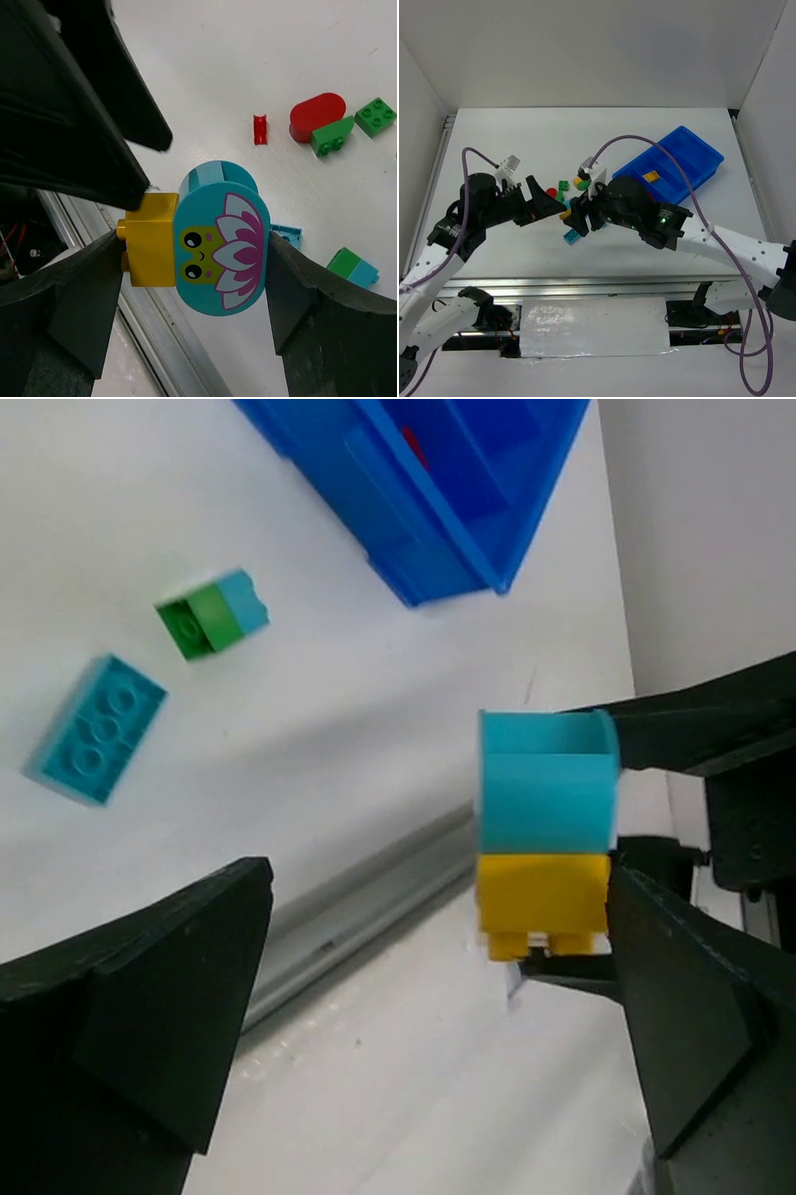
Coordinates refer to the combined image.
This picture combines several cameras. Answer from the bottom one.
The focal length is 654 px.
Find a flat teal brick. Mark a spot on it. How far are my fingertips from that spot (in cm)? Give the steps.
Where the fingertips would meet: at (433, 876), depth: about 14.9 cm
Flat teal brick: at (98, 727), depth: about 29.6 cm
Ahead = object depth - fingertip depth = 29.6 - 14.9 = 14.7 cm
Right of the fingertips: about -16.0 cm
Down from the fingertips: about -5.1 cm
Straight-line distance = sqrt(ahead^2 + right^2 + down^2) = sqrt(14.7^2 + (-16.0)^2 + (-5.1)^2) = 22.3 cm
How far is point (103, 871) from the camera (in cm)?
31.4
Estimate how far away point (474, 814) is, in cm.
55.1
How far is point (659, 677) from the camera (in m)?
0.81
